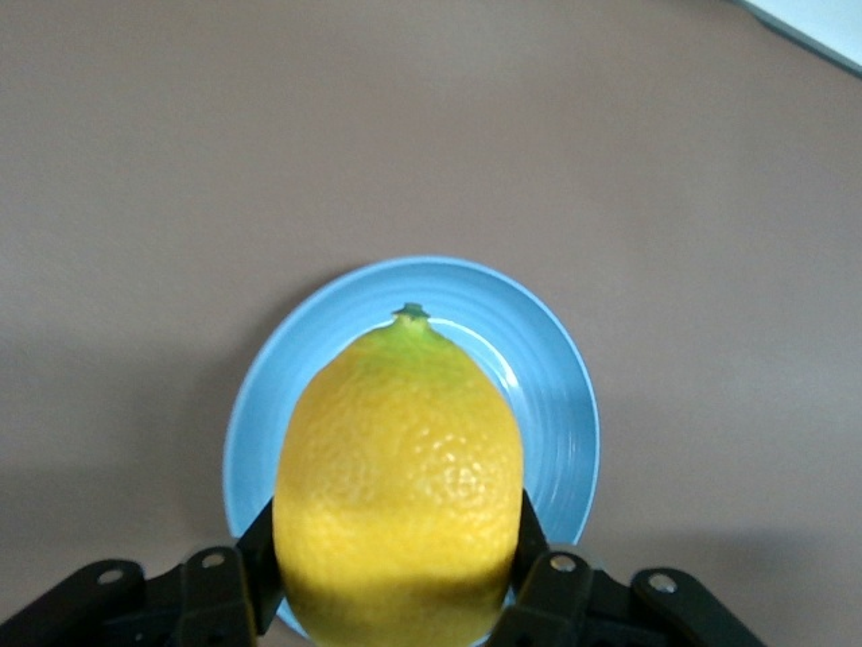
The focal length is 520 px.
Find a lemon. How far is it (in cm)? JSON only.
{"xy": [396, 502], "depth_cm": 10.5}
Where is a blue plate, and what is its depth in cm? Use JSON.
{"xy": [477, 306], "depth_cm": 27.8}
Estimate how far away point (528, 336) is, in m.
0.287
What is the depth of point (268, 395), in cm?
23.4
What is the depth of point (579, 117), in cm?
32.8
